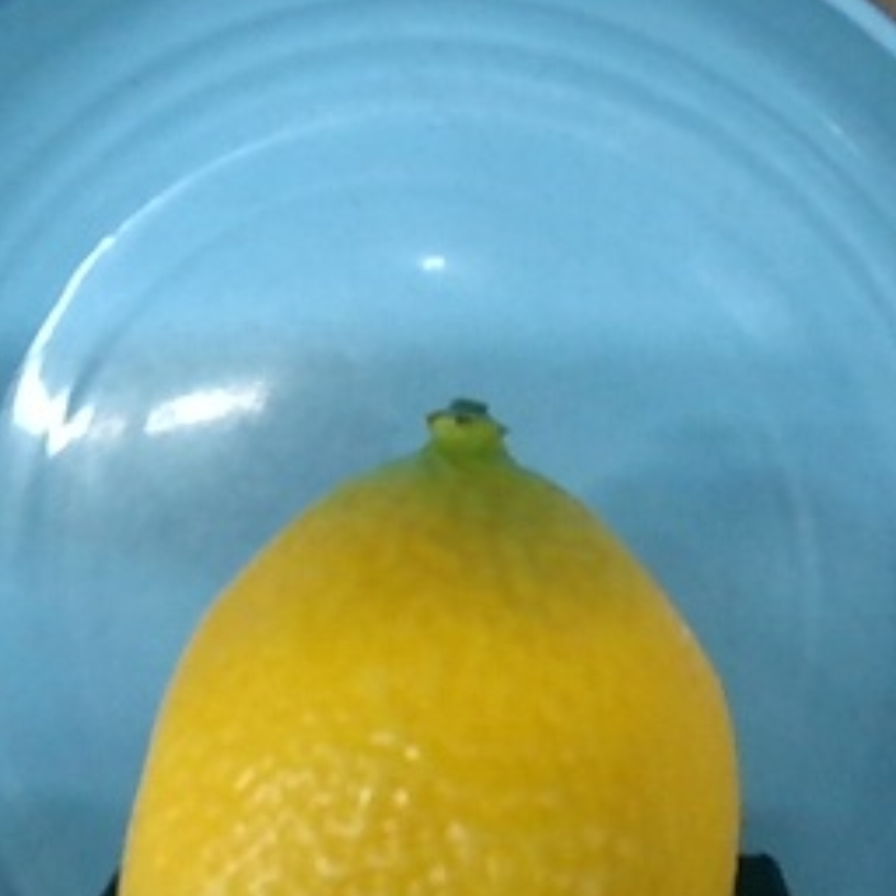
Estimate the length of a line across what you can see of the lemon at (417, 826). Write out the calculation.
Physical size ~ 5.6 cm
Opposite edges: (131, 826), (736, 826)
Size in pixels = 736 - 131 = 605 px
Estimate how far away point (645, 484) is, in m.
0.184
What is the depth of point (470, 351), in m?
0.190
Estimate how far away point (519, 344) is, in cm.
18.8
